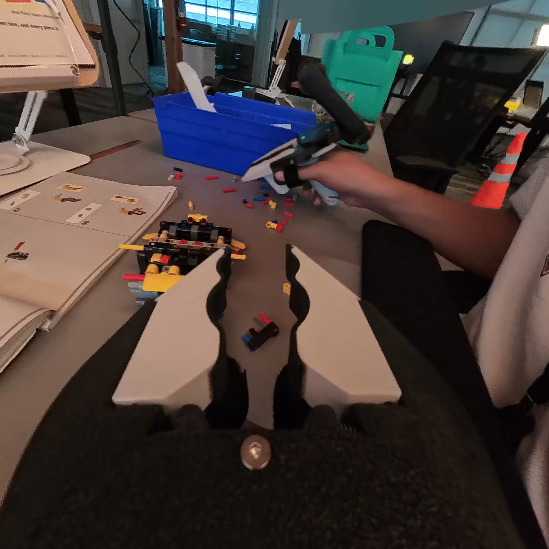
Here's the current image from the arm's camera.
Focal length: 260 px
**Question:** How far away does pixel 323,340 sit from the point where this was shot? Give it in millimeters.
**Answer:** 79 mm.

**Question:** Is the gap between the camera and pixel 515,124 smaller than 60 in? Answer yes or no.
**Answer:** No.

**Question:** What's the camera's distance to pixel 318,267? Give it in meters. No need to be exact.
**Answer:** 0.11 m.

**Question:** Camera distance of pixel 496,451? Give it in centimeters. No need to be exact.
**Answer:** 18 cm.

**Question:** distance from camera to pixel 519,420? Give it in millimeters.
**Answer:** 212 mm.

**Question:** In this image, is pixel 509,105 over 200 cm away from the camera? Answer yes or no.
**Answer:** Yes.

